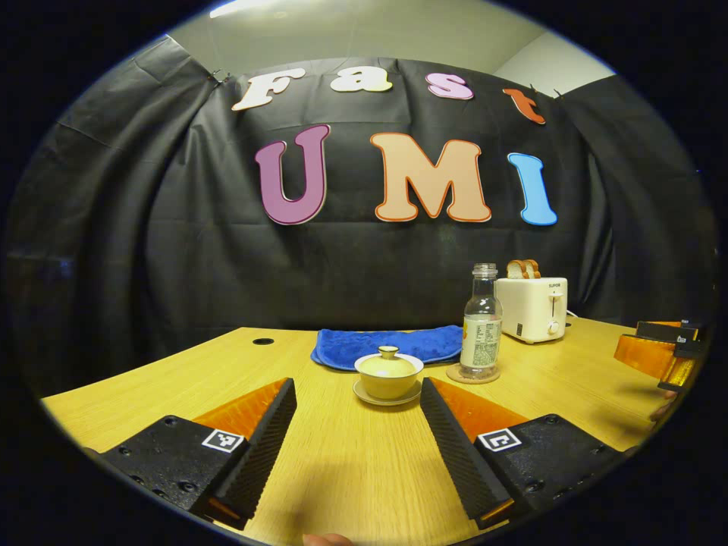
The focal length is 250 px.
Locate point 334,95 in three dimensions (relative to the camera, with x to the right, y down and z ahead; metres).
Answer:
(-0.097, -0.728, 0.649)

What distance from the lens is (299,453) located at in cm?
15.6

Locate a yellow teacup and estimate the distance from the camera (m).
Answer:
[388,374], 0.253 m

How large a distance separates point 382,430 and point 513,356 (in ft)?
1.063

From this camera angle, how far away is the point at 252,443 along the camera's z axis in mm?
67

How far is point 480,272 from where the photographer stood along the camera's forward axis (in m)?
0.325

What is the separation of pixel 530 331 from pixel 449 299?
0.256 m

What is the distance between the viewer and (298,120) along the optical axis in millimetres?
652

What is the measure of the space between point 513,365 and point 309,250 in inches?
22.71

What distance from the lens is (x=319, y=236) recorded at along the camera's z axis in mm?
650

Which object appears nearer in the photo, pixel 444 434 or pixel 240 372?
pixel 444 434

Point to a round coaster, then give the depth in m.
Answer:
(472, 374), 0.308 m

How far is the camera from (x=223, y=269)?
25.84 inches

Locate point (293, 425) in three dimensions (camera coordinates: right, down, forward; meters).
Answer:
(-0.074, 0.186, 0.204)

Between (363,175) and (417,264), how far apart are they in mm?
322

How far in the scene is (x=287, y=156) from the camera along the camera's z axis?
0.649m

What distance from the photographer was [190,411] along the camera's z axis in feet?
0.612

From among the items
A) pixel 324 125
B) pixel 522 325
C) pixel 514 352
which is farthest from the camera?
pixel 324 125

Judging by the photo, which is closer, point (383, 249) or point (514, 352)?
point (514, 352)

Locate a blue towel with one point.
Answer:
(349,348)

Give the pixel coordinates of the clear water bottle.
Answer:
[481, 322]
